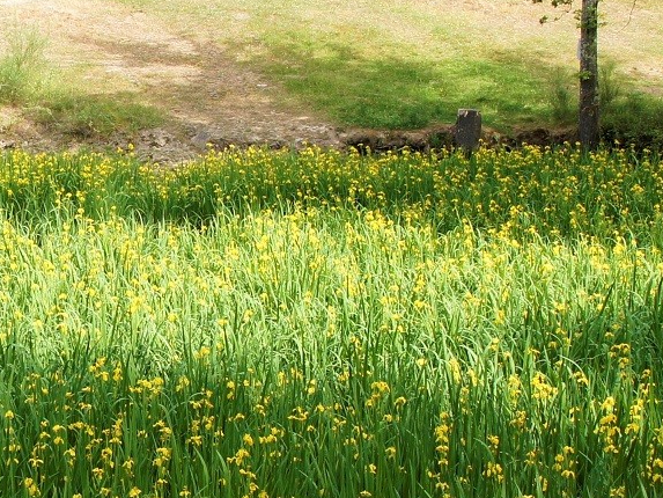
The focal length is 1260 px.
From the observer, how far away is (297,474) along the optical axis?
5025 mm

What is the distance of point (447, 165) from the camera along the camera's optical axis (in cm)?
1312

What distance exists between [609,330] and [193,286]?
2435 millimetres

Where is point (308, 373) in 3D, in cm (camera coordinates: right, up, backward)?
(-11, -61, -614)

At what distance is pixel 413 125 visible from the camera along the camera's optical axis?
66.1 feet

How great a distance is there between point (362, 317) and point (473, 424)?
1.62 meters

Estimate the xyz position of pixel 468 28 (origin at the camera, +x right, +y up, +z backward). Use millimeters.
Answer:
(2797, 4533, -25913)

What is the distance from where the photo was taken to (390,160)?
14018 mm

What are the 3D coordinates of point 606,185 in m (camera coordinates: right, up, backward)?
(2.49, 0.57, -11.47)

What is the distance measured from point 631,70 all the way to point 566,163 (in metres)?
10.3

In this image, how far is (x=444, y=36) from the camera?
996 inches

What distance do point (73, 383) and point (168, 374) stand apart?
1.56 ft

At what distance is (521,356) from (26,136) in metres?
15.0

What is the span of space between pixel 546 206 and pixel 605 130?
9567 mm

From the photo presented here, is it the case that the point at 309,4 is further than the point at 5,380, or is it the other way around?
the point at 309,4

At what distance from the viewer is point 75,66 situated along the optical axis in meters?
22.4

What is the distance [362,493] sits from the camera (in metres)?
4.79

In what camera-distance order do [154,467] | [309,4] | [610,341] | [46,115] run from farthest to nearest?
[309,4] > [46,115] > [610,341] > [154,467]

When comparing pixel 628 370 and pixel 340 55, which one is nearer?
pixel 628 370

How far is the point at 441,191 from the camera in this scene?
11448 mm

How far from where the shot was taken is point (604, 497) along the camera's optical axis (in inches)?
186

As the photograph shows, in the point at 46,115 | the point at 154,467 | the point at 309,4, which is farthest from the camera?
the point at 309,4

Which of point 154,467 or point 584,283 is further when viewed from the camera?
point 584,283
